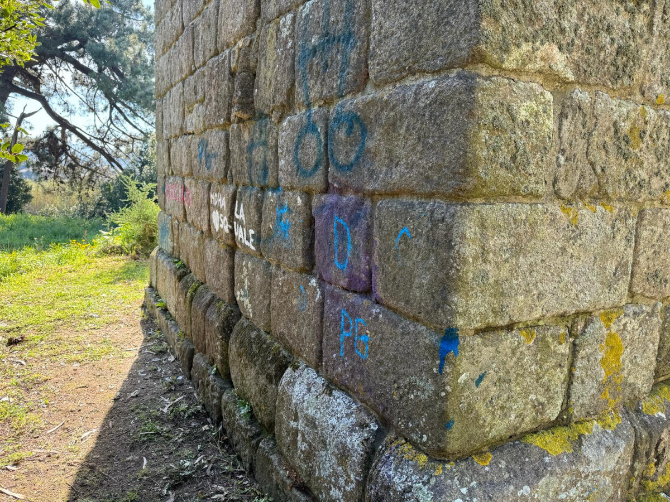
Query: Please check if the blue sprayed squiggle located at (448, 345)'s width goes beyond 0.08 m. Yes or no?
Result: No.
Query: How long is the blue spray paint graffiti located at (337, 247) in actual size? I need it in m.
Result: I'd guess 0.19 m.
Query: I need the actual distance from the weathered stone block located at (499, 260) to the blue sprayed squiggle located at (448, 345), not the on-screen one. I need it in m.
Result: They're about 0.30 m apart.
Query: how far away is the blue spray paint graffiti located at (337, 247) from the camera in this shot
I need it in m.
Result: Approximately 2.35 m.
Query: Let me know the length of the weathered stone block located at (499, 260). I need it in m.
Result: 0.79 m end to end.
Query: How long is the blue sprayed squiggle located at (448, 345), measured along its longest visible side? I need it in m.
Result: About 0.14 m.
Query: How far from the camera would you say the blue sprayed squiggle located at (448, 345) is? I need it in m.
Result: The blue sprayed squiggle located at (448, 345) sits about 1.84 m away.
